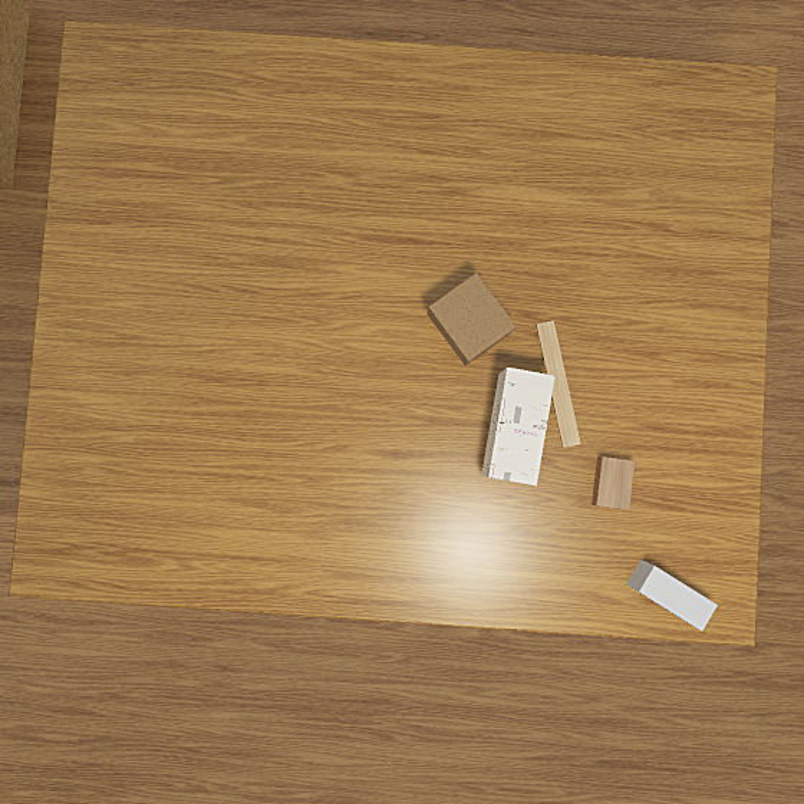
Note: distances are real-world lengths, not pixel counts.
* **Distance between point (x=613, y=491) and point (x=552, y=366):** 15.6 cm
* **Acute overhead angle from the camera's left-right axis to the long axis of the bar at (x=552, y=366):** 78°
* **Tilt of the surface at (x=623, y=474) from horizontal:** 0°
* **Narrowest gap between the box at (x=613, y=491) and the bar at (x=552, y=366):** 2.4 cm
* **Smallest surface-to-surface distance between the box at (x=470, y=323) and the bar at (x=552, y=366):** 3.0 cm
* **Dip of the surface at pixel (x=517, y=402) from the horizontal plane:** 0°
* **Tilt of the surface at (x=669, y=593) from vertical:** 90°
